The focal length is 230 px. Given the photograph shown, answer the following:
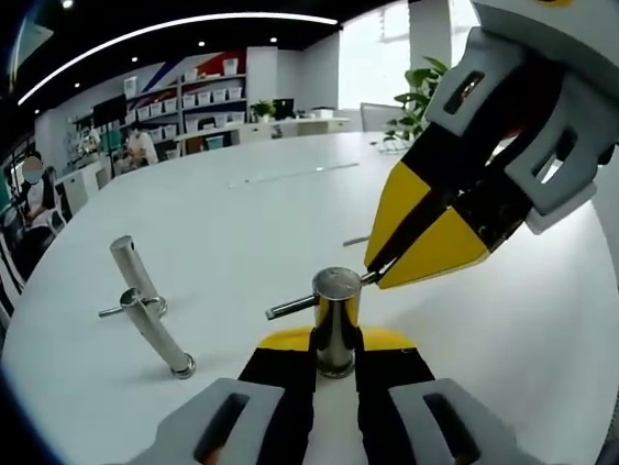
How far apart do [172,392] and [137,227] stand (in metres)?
0.283

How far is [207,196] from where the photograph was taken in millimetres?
377

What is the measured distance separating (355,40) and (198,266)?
450.2 centimetres

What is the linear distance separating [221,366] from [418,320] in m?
0.133

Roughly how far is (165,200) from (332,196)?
1.020 ft

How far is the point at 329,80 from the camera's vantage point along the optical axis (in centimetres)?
395.8

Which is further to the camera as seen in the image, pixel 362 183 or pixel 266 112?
pixel 266 112

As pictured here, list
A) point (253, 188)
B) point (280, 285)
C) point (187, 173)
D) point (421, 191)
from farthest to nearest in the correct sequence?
1. point (187, 173)
2. point (253, 188)
3. point (280, 285)
4. point (421, 191)

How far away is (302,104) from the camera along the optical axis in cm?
500.3

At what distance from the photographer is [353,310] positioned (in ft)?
0.301

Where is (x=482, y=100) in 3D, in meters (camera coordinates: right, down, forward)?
(0.065, -0.051, 0.060)

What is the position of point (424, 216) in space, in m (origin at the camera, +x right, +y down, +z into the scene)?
(0.046, -0.007, 0.086)

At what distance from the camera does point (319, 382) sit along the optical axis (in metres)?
0.111

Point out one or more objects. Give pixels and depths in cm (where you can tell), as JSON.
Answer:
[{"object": "short upright metal pin", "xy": [336, 310], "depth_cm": 8.8}, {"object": "thin cotter pin", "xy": [291, 306]}]

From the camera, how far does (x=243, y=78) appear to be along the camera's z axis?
410.0cm

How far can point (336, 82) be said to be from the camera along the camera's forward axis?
3.786 meters

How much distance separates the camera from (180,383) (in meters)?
0.104

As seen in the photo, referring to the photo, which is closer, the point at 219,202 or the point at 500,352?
the point at 500,352
